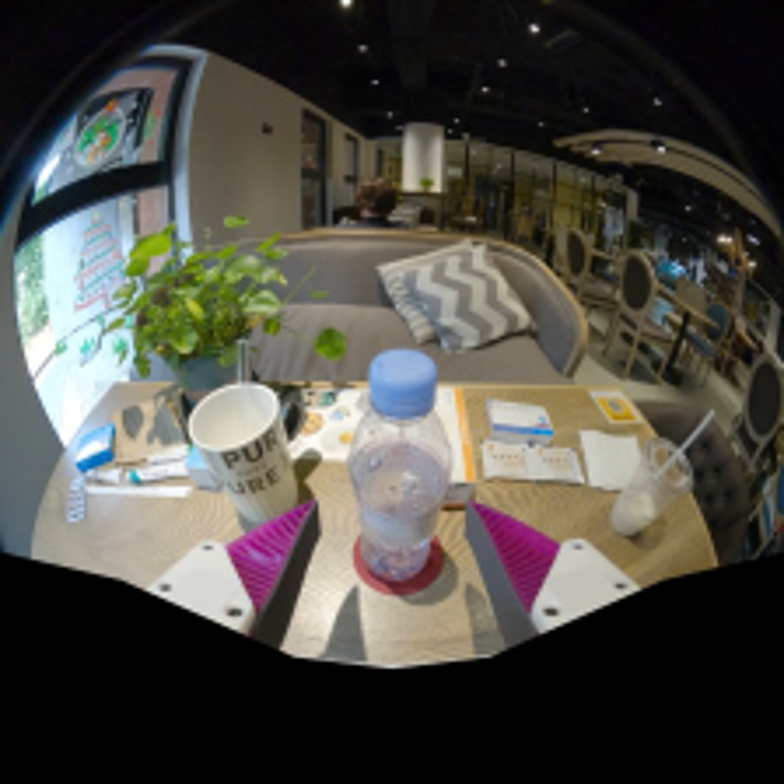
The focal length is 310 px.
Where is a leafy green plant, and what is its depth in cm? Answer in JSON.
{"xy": [201, 302], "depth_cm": 31.1}
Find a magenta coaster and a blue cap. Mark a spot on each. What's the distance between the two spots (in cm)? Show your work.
Magenta coaster: pixel (425, 579), depth ~ 25.2 cm
Blue cap: pixel (404, 383), depth ~ 13.5 cm
Offset in the image plane ~ 18.6 cm
Depth offset = 25.2 - 13.5 = 11.7 cm
Distance = sqrt(offset in the image plane**2 + depth offset**2) = sqrt(18.6**2 + 11.7**2) = 22.0 cm
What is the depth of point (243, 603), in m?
0.062
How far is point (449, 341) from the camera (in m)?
1.069
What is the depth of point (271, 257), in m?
0.410
